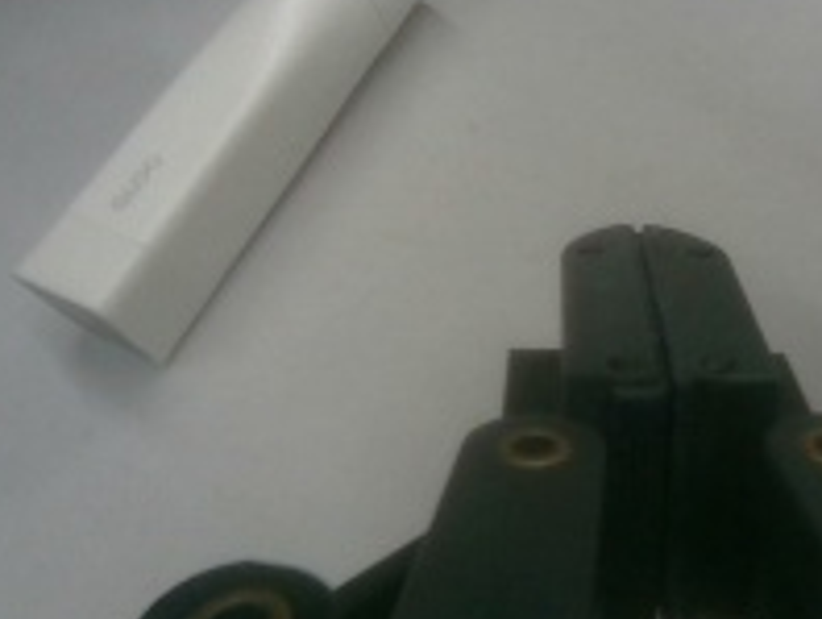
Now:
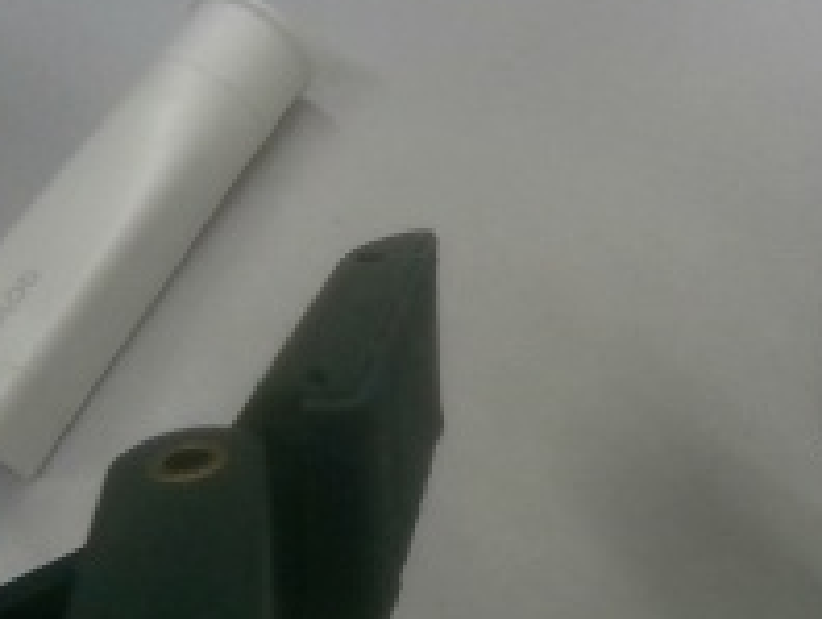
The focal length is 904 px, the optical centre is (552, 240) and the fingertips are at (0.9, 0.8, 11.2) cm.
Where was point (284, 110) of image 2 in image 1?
[407, 12]
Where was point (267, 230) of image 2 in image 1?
[390, 133]
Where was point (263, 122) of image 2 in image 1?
[388, 23]
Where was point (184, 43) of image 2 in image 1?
out of view
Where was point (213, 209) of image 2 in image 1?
[337, 109]
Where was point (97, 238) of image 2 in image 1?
[230, 127]
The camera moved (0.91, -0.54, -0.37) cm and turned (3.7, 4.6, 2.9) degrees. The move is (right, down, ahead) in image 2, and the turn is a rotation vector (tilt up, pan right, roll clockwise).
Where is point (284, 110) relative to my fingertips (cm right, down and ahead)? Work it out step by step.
Same point in image 1: (407, 12)
Lens distortion: small
Without the rotation = (407, 12) rotated by (-3.7, -4.6, -2.9) degrees = (324, 79)
Shift in x = 324 - 284 = 40 px
Pixels from centre = 324 - 552 = -228 px
Depth = (focal length * move right - pixels from centre * move ahead) / shift = (904 * 0.91 - (-228) * (-0.37)) / 40 = (822.64 - 84.36) / 40 = 738.28 / 40 = 18.5 cm
Right of the camera = (x - centre x) * depth / focal length = (284 - 552) * 18.5 / 904 = -5.5 cm
Down from the camera = (y - centre y) * depth / focal length = (110 - 240) * 18.5 / 904 = -2.7 cm
Offset = (right, down, depth) - fingertips = (-5.5, -2.7, 18.5) - (0.9, 0.8, 11.2) = (-6.4, -3.5, 7.3) cm
Between the fingers? no
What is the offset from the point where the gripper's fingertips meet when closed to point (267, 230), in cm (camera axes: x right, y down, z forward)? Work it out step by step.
Same point in image 1: (390, 133)
Lens distortion: small
Without the rotation = (390, 133) rotated by (-3.7, -4.6, -2.9) degrees = (311, 201)
Shift in x = 311 - 267 = 44 px
Pixels from centre = 311 - 552 = -241 px
Depth = (focal length * move right - pixels from centre * move ahead) / shift = (904 * 0.91 - (-241) * (-0.37)) / 44 = (822.64 - 89.17) / 44 = 733.47 / 44 = 16.7 cm
Right of the camera = (x - centre x) * depth / focal length = (267 - 552) * 16.7 / 904 = -5.3 cm
Down from the camera = (y - centre y) * depth / focal length = (230 - 240) * 16.7 / 904 = -0.2 cm
Offset = (right, down, depth) - fingertips = (-5.3, -0.2, 16.7) - (0.9, 0.8, 11.2) = (-6.2, -1.0, 5.5) cm
Between the fingers? no
